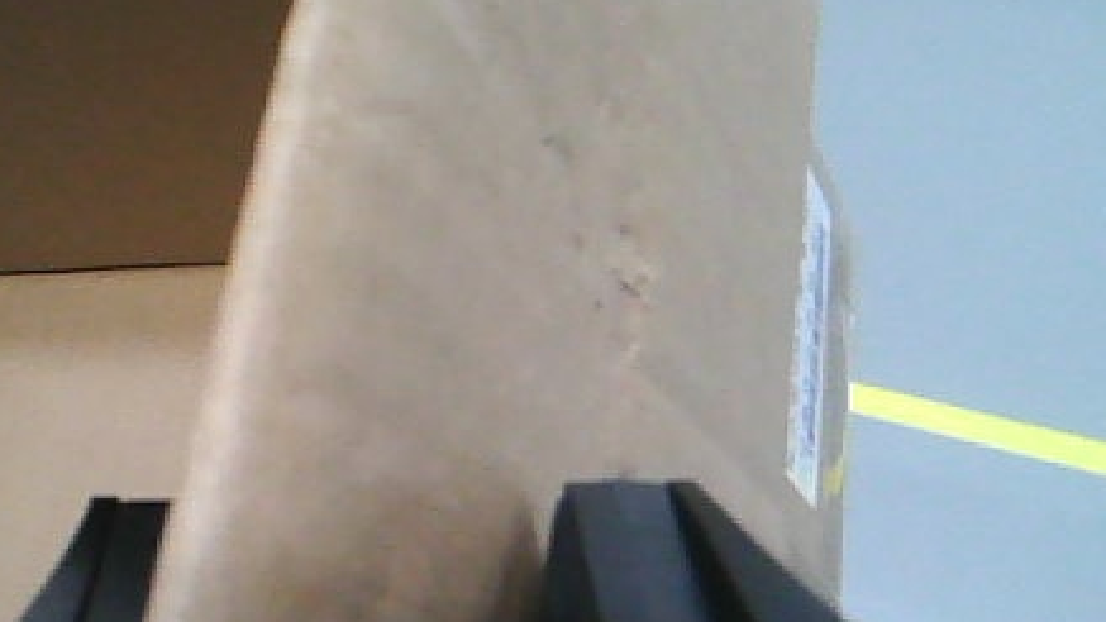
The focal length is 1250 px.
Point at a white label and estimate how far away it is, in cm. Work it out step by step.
Pixel: (813, 304)
Opposite edges: (803, 493), (819, 183)
Size in the image = sqrt((819 - 803)**2 + (493 - 183)**2) = 310 px
Actual size ~ 5.7 cm
Distance = focal length * actual size / size in the image = 1250 * 5.7 / 310 = 23.0 cm
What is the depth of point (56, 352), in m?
0.393
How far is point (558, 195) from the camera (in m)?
0.126
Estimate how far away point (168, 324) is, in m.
0.380
